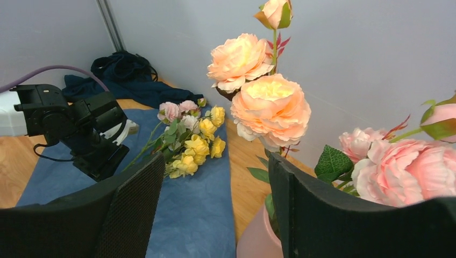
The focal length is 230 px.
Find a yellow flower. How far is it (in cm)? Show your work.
Location: (219, 143)
Edges: (214, 156), (221, 139)
Size in the image = √((221 − 214)² + (156 − 139)²) = 18 px
Actual size ≈ 5.1 cm
Depth = focal length × actual size / size in the image = 230 × 5.1 / 18 = 65.2 cm
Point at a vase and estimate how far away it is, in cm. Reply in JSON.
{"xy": [258, 244], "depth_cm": 32.9}
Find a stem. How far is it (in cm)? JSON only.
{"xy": [393, 141], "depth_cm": 18.7}
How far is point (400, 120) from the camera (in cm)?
41.5
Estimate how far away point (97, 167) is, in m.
0.478
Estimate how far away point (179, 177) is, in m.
0.624
